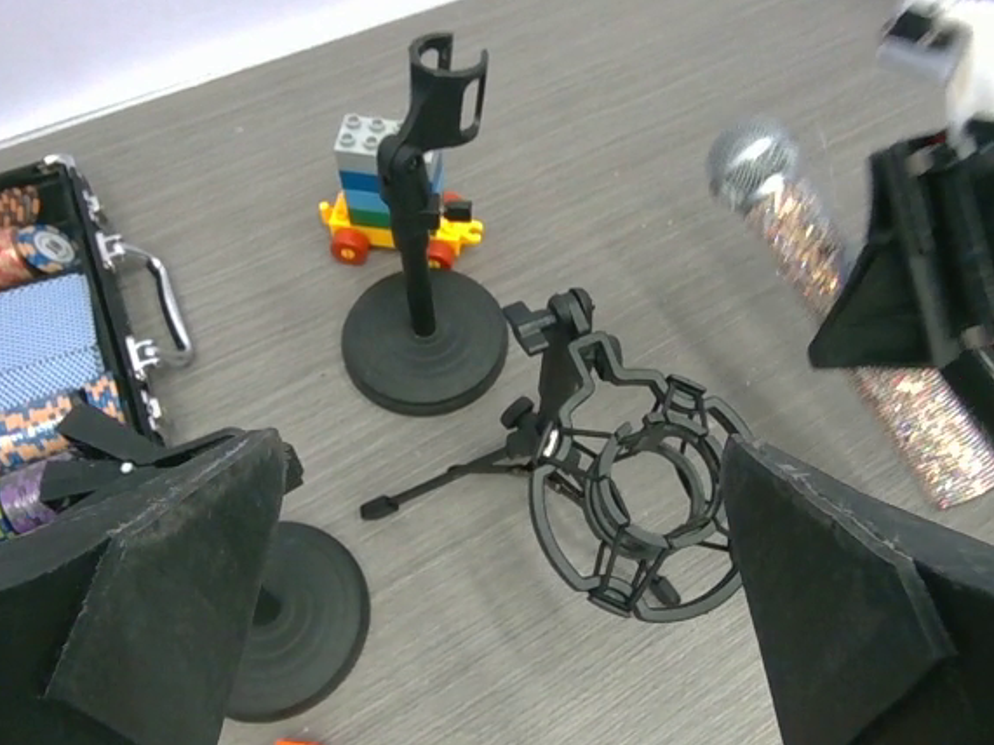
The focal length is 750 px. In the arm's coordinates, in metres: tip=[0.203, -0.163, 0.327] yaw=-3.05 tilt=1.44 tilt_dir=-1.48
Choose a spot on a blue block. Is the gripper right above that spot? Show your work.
Blue block: pixel (357, 181)
Going straight down, the gripper lands at: (483, 694)
Offset right in the image ≈ -0.090 m
Offset up in the image ≈ 0.299 m
Image right, in the arm's axes = (cos(yaw), sin(yaw)) = (cos(-3.05), sin(-3.05)) = (-0.996, -0.091)
Image up, in the arm's axes = (-sin(yaw), cos(yaw)) = (0.091, -0.996)
Move = offset right * image right + offset up * image up = -0.090 * (-0.996, -0.091) + 0.299 * (0.091, -0.996) = (0.117, -0.290) m
Goal = tip + move = (0.203, -0.163) + (0.117, -0.290) = (0.320, -0.453) m
Distance to move = sqrt(0.117^2 + (-0.290)^2) = 0.313 m
Lined up (within 0.02 m)? 0.313 >= 0.02, so no
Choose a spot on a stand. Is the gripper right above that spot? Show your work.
Stand: pixel (423, 361)
Going straight down, the gripper lands at: (483, 694)
Offset right in the image ≈ -0.044 m
Offset up in the image ≈ 0.200 m
Image right, in the arm's axes = (cos(yaw), sin(yaw)) = (cos(-3.05), sin(-3.05)) = (-0.996, -0.091)
Image up, in the arm's axes = (-sin(yaw), cos(yaw)) = (0.091, -0.996)
Move = offset right * image right + offset up * image up = -0.044 * (-0.996, -0.091) + 0.200 * (0.091, -0.996) = (0.062, -0.195) m
Goal = tip + move = (0.203, -0.163) + (0.062, -0.195) = (0.265, -0.358) m
Distance to move = sqrt(0.062^2 + (-0.195)^2) = 0.205 m
Lined up (within 0.02 m)? 0.205 >= 0.02, so no
